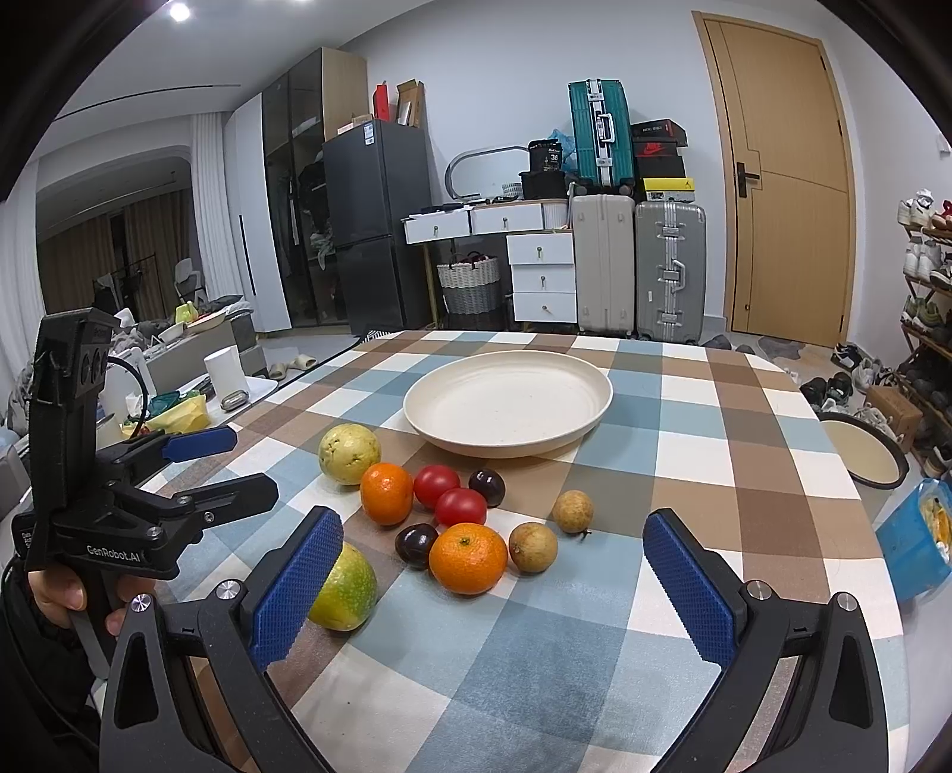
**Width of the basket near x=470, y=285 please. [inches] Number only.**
13.0

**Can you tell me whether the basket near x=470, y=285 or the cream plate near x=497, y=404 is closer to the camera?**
cream plate

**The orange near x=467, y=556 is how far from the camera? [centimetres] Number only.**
17.2

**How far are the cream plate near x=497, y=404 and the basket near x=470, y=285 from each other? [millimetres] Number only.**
1689

